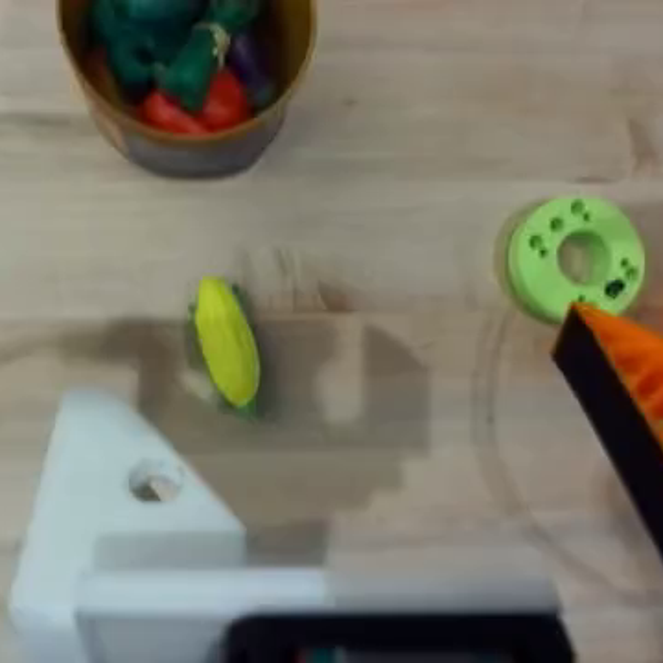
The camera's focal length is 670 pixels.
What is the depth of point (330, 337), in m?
0.465
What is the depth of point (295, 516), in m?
0.433
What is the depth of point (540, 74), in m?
0.535
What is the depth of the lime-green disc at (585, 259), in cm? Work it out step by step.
Physical size ≈ 9.4 cm
Opposite edges: (507, 259), (643, 259)
Apparent size = 643 - 507 = 136 px
Depth = focal length · physical size / apparent size = 670 · 9.4 / 136 = 46.3 cm
